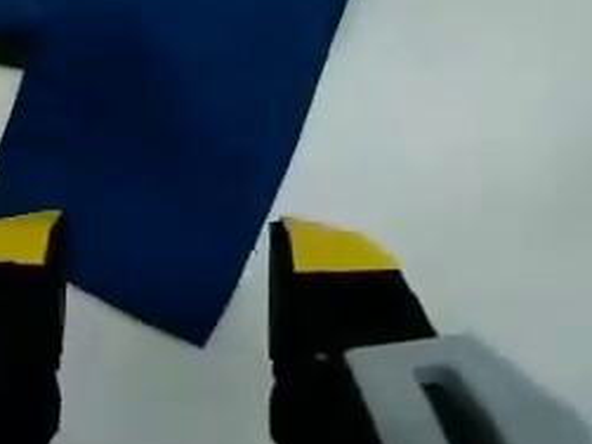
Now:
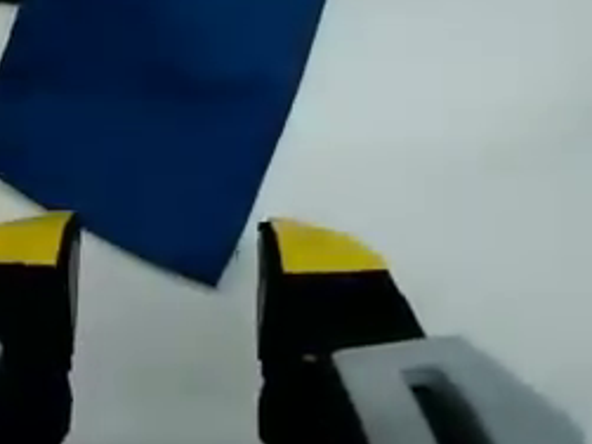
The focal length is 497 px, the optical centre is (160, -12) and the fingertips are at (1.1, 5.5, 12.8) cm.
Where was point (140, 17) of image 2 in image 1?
[140, 90]
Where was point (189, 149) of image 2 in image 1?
[183, 218]
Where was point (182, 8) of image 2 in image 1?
[181, 82]
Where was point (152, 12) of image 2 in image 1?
[151, 86]
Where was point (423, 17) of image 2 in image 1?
[417, 88]
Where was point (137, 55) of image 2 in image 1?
[137, 127]
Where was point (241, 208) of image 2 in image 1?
[233, 268]
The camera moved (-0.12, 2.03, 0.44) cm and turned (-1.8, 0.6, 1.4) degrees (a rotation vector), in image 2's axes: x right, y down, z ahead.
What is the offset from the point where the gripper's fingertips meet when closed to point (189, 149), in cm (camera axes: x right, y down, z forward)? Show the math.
Match in image 1: (183, 218)
Lens distortion: too large to triangulate
Depth ≈ 14.1 cm
Right of the camera ≈ 0.9 cm
Down from the camera ≈ 4.8 cm
Offset = (right, down, depth) − fingertips = (0.9, 4.8, 14.1) − (1.1, 5.5, 12.8) = (-0.2, -0.7, 1.3) cm
Is that point where the fingertips would close? maybe
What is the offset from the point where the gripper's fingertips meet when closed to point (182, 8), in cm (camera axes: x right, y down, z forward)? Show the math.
Match in image 1: (181, 82)
Lens distortion: small
With the camera's turn undone = (181, 82) rotated by (1.8, -0.6, -1.4) degrees = (178, 65)
Parallax in y = 65 − 8 = 57 px
Pixels from centre = 65 − (-12) = 77 px
Depth = (focal length × move down − pixels from centre × move ahead) ÷ parallax = (497 × 2.03 − 77 × 0.44) ÷ 57 = (1008.91 − 33.88) ÷ 57 = 975.03 ÷ 57 = 17.1 cm
Right of the camera = (x − centre x) × depth ÷ focal length = (182 − 160) × 17.1 ÷ 497 = 0.8 cm
Down from the camera = (y − centre y) × depth ÷ focal length = (8 − (-12)) × 17.1 ÷ 497 = 0.7 cm
Offset = (right, down, depth) − fingertips = (0.8, 0.7, 17.1) − (1.1, 5.5, 12.8) = (-0.3, -4.8, 4.3) cm
Is that point where the fingertips would close? no
